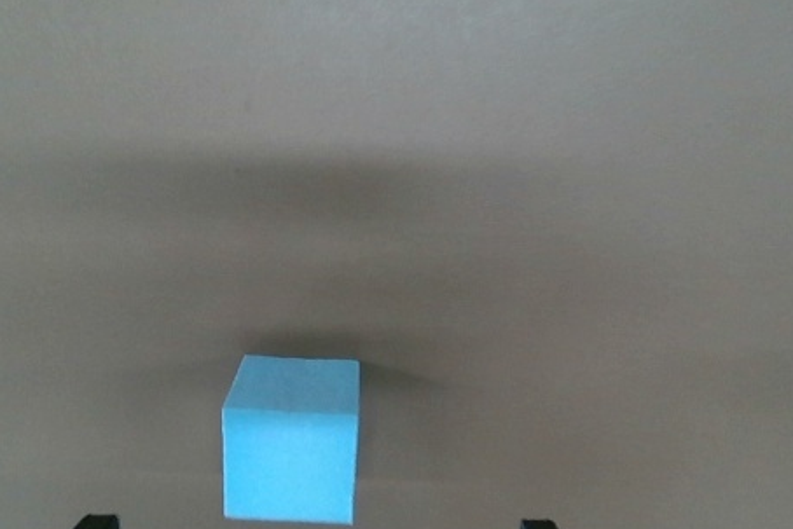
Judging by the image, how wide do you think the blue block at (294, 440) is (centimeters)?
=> 6.0
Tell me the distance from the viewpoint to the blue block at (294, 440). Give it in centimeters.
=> 29.9
